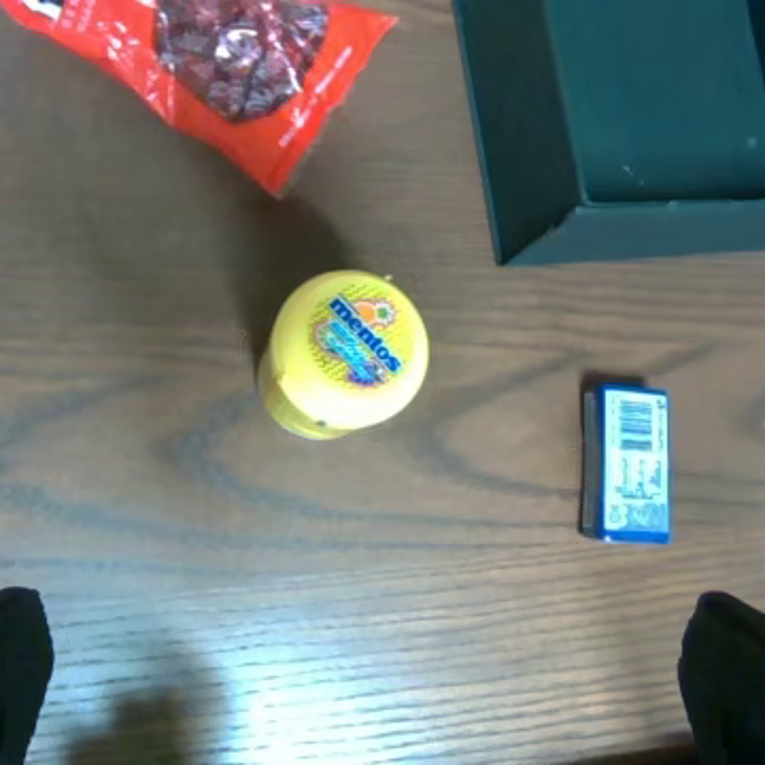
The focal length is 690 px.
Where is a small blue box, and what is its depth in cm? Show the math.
Location: (625, 462)
Endpoints: (625, 377), (625, 542)
Size in the image = 542 − 377 = 165 px
True size ≈ 8.0 cm
Distance = focal length × true size / size in the image = 690 × 8.0 / 165 = 33.5 cm
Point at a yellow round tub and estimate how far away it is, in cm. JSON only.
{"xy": [343, 353], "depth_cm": 23.8}
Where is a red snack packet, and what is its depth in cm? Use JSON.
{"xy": [215, 52], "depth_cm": 31.3}
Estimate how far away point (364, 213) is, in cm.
34.8
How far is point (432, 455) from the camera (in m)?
0.337
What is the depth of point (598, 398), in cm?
34.3
